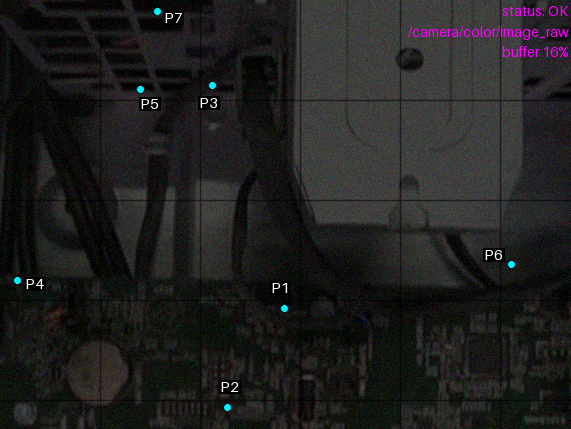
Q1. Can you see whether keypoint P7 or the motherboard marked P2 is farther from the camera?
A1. The motherboard marked P2

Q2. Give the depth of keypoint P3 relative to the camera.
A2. 225 millimetres

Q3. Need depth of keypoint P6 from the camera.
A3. 253 millimetres

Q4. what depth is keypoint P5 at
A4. 241 millimetres

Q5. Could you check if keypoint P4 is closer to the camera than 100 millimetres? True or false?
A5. False

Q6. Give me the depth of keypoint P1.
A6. 233 millimetres

